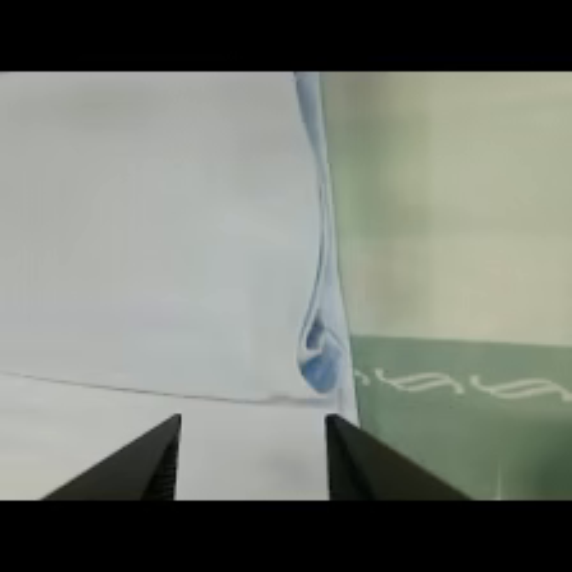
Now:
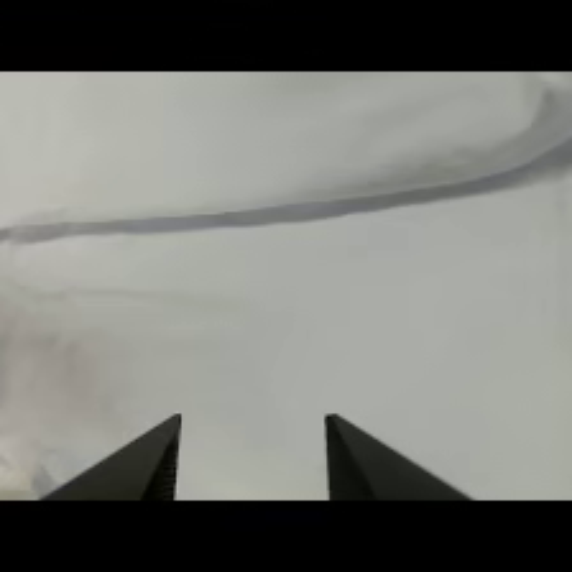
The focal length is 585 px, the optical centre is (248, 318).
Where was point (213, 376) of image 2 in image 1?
[49, 472]
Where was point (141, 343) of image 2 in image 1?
out of view
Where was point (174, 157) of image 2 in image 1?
out of view
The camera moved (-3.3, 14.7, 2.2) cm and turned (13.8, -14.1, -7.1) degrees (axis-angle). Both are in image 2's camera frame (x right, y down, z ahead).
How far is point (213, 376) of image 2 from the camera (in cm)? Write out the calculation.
In image 1: (49, 472)
Lens distortion: small
With the camera's turn undone = (49, 472) rotated by (-13.8, 14.1, 7.1) degrees = (163, 603)
Shift in y = 603 − 376 = 227 px
Pixels from centre = 603 − 318 = 285 px
Depth = (focal length × move down − pixels from centre × move ahead) / shift = (585 × 14.7 − 285 × 2.2) / 227 = (8599.5 − 627) / 227 = 7972.5 / 227 = 35.1 cm
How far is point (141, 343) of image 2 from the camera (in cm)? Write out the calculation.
In image 1: out of view, so can't triangulate
Estimated depth ≈ 38.6 cm
